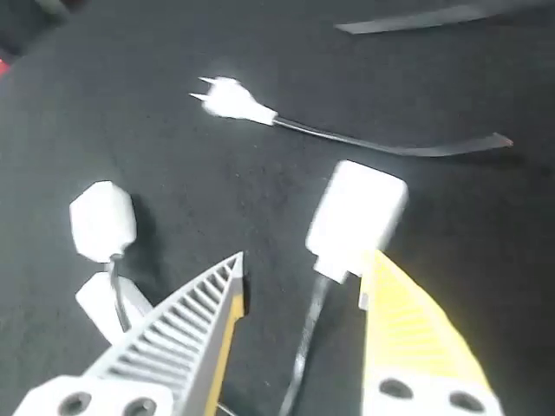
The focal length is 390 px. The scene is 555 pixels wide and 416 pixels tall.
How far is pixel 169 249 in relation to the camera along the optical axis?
0.24 metres

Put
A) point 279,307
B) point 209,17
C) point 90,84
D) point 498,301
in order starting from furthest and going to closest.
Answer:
point 90,84 → point 209,17 → point 279,307 → point 498,301

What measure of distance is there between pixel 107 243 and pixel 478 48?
231 millimetres

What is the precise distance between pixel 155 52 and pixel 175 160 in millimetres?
94

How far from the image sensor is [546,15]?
19.8cm

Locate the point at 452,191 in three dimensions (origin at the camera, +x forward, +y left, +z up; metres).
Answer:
(0.191, -0.089, 0.005)

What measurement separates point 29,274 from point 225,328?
0.771 feet

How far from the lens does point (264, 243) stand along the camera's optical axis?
21.9 centimetres

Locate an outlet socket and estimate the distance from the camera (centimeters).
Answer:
(355,212), 18.5 centimeters

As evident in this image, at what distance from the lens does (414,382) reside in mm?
74

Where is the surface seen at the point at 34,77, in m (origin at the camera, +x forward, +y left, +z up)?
(0.341, 0.201, 0.108)

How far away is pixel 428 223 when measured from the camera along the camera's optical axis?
19.1 centimetres

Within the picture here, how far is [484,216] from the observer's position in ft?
0.60

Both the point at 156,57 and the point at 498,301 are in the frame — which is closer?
the point at 498,301

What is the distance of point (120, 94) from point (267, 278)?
184 millimetres

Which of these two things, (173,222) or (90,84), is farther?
(90,84)

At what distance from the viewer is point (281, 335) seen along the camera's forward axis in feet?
0.66

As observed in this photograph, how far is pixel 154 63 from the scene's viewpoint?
0.956 ft
